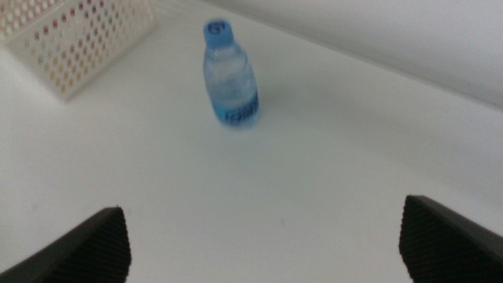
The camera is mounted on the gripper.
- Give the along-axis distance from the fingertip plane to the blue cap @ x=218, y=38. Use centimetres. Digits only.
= 28.8
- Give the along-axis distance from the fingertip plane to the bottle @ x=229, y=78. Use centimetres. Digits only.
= 31.6
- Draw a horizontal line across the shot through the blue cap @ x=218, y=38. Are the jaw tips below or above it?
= below
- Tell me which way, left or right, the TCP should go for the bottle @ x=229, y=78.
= left
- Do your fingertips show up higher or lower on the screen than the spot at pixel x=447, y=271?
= higher
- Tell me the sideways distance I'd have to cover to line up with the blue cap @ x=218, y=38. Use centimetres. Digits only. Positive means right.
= -4.1
